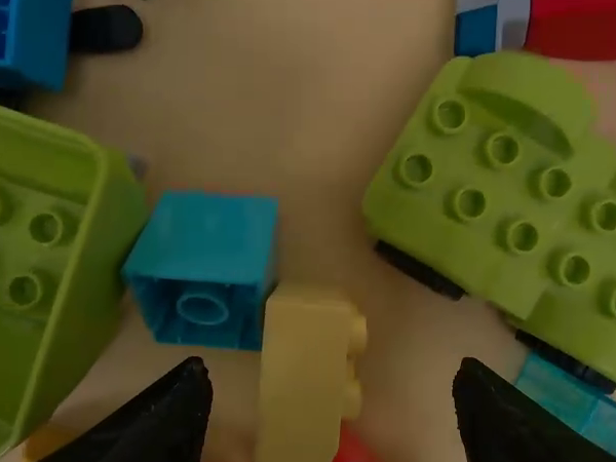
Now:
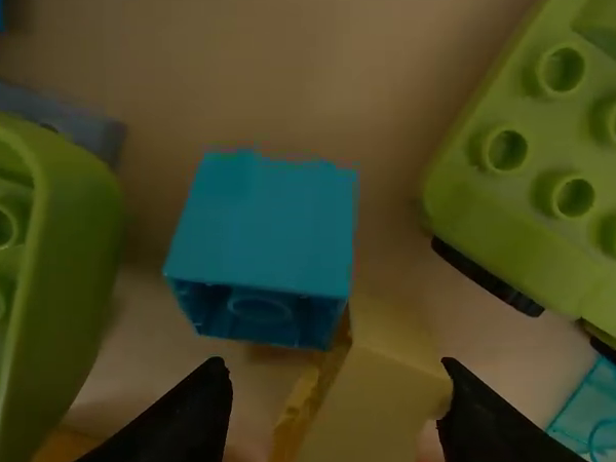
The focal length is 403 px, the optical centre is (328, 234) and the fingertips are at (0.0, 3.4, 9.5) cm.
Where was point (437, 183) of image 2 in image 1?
[371, 193]
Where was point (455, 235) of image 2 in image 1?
[385, 231]
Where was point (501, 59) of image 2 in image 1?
[412, 111]
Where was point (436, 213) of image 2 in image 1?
[373, 215]
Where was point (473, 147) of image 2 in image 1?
[395, 168]
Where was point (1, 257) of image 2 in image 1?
[43, 253]
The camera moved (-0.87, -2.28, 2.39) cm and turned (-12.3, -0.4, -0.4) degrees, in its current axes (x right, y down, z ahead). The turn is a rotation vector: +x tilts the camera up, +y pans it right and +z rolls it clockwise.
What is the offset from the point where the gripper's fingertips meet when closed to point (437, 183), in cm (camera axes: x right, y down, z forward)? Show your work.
In image 1: (371, 193)
Lens distortion: small
Without the rotation = (371, 193) rotated by (12.3, 0.4, 0.4) degrees = (377, 102)
Shift in y = 102 - 183 = -81 px
Pixels from centre = 102 - 234 = -132 px
Depth = (focal length · move down - pixels from centre · move ahead) / shift = (403 · (-2.28) - (-132) · 2.39) / (-81) = (-918.84 - (-315.48)) / (-81) = -603.36 / (-81) = 7.4 cm
Right of the camera = (x - centre x) · depth / focal length = (437 - 328) · 7.4 / 403 = 2.0 cm
Down from the camera = (y - centre y) · depth / focal length = (183 - 234) · 7.4 / 403 = -0.9 cm
From the fingertips = (right, down, depth) - fingertips = (2.0, -0.9, 7.4) - (0.0, 3.4, 9.5) = (2.0, -4.3, -2.1) cm
Between the fingers? no
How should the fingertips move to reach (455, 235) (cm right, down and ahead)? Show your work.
In image 1: (385, 231)
Lens distortion: small
Without the rotation = (385, 231) rotated by (12.3, 0.4, 0.4) degrees = (390, 143)
Shift in y = 143 - 235 = -92 px
Pixels from centre = 143 - 234 = -91 px
Depth = (focal length · move down - pixels from centre · move ahead) / shift = (403 · (-2.28) - (-91) · 2.39) / (-92) = (-918.84 - (-217.49)) / (-92) = -701.35 / (-92) = 7.6 cm
Right of the camera = (x - centre x) · depth / focal length = (455 - 328) · 7.6 / 403 = 2.4 cm
Down from the camera = (y - centre y) · depth / focal length = (235 - 234) · 7.6 / 403 = 0.0 cm
From the fingertips = (right, down, depth) - fingertips = (2.4, 0.0, 7.6) - (0.0, 3.4, 9.5) = (2.4, -3.4, -1.9) cm
Between the fingers? no
